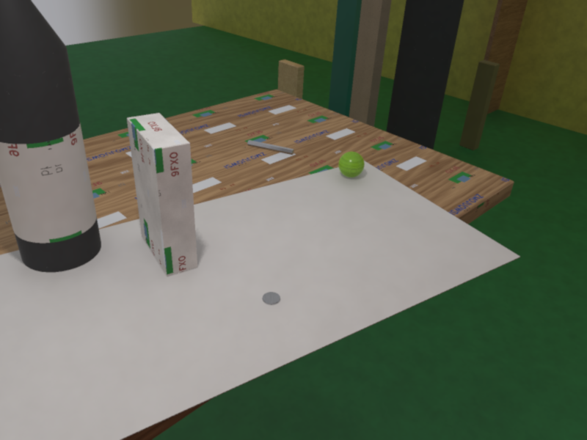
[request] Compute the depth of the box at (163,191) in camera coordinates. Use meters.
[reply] 0.534 m
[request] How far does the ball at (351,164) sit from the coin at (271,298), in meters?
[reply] 0.302 m
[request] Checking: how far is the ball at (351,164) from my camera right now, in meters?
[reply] 0.790 m
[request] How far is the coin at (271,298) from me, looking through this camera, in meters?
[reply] 0.564 m
